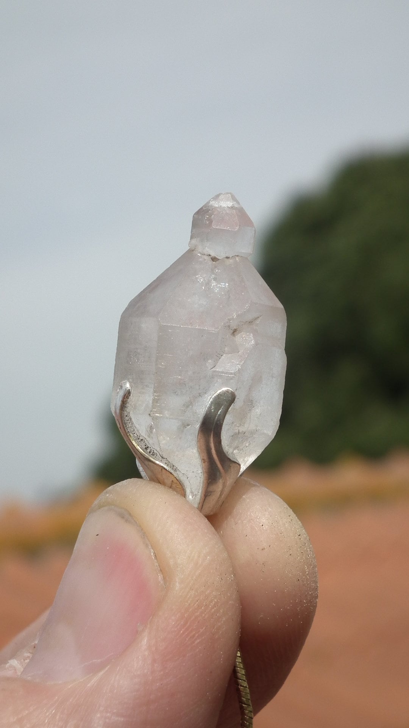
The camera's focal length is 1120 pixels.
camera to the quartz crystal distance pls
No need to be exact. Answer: 103 millimetres
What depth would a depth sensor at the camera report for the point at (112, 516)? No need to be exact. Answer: 104 millimetres
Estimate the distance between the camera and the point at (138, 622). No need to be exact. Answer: 100 millimetres
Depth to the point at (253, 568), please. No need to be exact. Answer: 107 millimetres
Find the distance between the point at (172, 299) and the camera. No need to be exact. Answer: 104 millimetres
